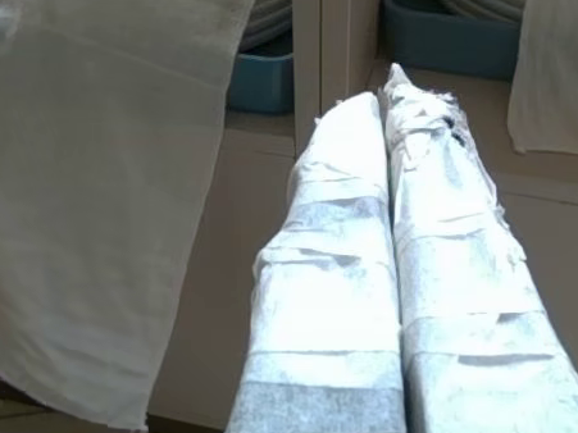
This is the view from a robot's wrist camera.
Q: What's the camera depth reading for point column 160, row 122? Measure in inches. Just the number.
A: 19.6
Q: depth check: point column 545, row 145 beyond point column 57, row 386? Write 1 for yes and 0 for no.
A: 0
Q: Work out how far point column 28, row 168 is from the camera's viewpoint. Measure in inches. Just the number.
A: 21.2
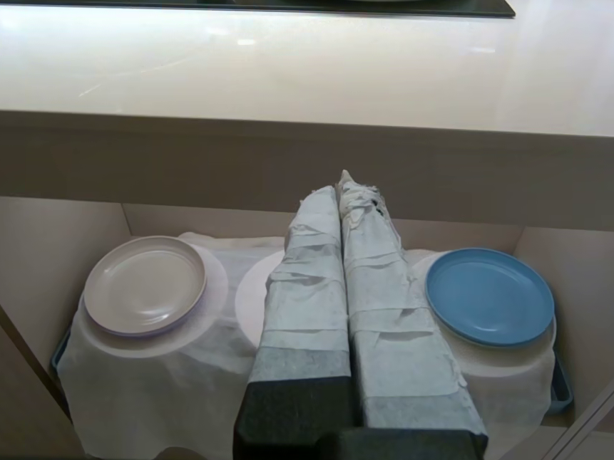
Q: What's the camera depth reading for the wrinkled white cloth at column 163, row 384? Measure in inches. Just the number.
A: 26.5
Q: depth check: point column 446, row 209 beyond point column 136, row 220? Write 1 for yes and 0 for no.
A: 0
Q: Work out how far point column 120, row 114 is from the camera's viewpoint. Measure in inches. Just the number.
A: 14.1
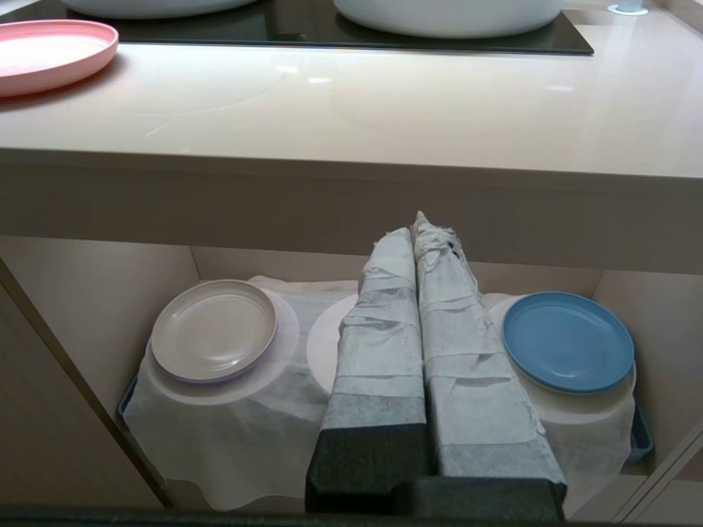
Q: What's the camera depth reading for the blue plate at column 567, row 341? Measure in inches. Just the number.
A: 28.4
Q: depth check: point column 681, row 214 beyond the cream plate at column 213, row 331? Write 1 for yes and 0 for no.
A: 0
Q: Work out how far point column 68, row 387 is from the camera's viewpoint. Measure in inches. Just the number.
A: 24.9
